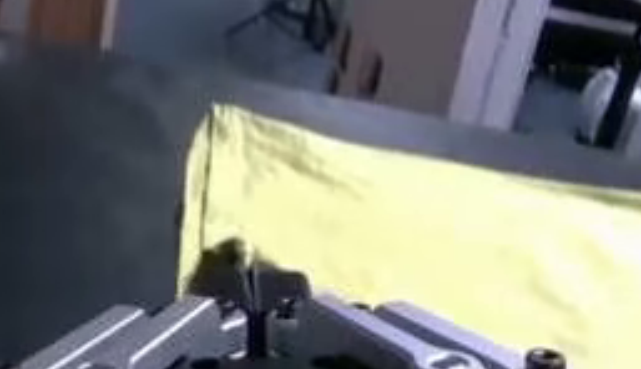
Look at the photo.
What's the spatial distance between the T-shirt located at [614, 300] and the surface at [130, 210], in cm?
24.8 centimeters
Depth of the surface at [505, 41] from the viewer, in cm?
125.8 centimeters
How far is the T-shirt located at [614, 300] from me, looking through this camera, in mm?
443 millimeters
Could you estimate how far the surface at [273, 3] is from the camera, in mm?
3727 millimeters
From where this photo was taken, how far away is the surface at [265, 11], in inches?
145.0 inches
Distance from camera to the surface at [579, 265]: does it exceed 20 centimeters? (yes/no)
Yes
